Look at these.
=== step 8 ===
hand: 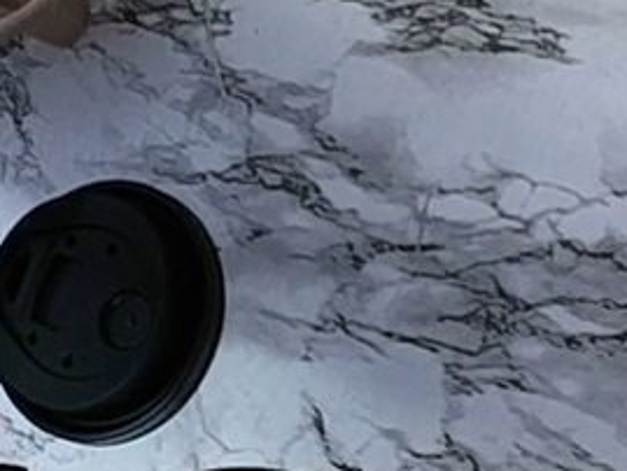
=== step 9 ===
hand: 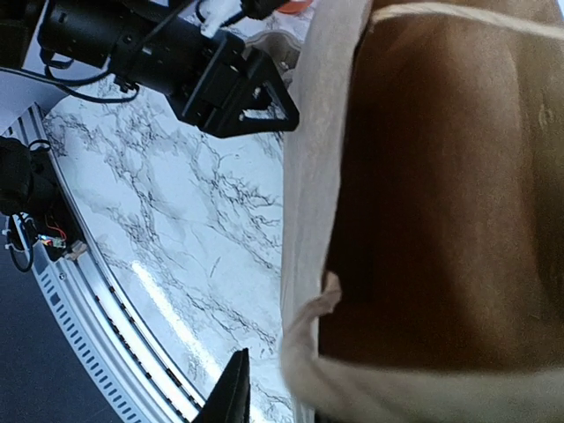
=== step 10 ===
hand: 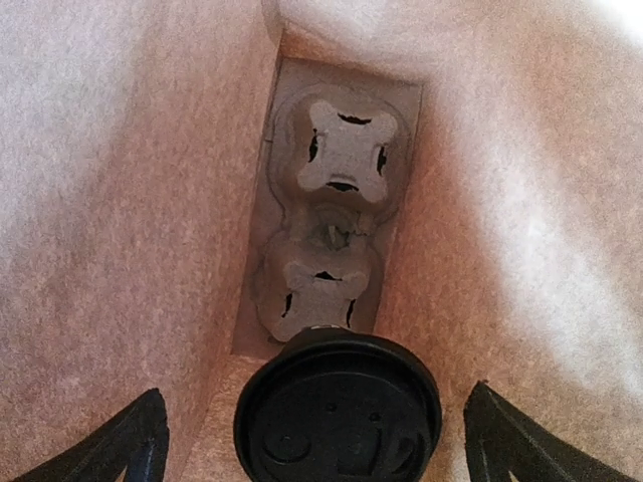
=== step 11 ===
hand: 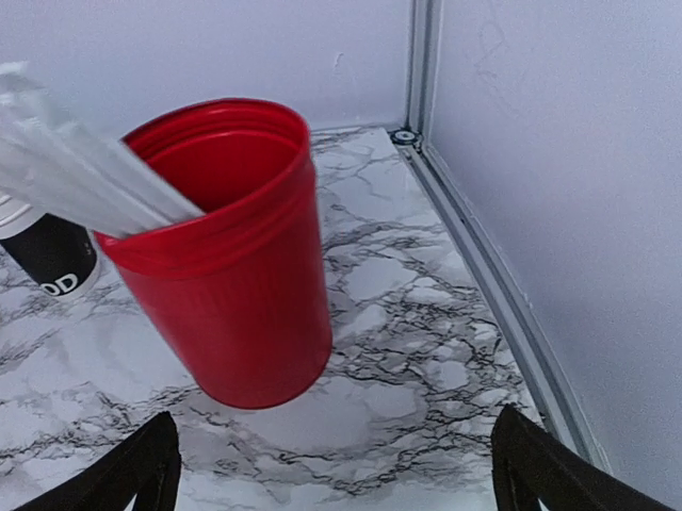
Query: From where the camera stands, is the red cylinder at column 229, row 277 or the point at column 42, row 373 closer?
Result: red cylinder at column 229, row 277
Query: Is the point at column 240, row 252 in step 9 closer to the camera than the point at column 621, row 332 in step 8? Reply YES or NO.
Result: NO
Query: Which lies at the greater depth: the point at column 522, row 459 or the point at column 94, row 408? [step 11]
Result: point at column 94, row 408
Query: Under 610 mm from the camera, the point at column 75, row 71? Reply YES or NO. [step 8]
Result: YES
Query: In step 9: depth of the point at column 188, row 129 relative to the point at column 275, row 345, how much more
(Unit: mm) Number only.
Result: 74
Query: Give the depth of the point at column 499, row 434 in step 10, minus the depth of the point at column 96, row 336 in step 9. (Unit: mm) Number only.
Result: -274
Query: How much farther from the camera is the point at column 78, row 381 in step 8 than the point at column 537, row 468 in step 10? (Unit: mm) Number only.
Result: 186
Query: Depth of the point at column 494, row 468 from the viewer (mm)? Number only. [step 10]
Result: 74
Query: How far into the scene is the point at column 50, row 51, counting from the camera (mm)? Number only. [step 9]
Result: 143
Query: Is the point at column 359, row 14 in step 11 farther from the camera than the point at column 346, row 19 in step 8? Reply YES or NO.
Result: YES
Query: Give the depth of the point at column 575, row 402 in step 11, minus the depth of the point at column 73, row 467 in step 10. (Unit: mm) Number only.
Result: 191
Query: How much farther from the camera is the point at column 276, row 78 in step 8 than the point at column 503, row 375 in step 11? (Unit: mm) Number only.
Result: 51
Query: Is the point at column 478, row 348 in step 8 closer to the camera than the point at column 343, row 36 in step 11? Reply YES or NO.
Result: YES
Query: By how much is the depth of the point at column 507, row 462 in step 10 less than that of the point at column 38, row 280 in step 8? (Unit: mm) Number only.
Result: 190
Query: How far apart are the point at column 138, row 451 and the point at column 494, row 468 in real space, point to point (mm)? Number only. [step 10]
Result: 99
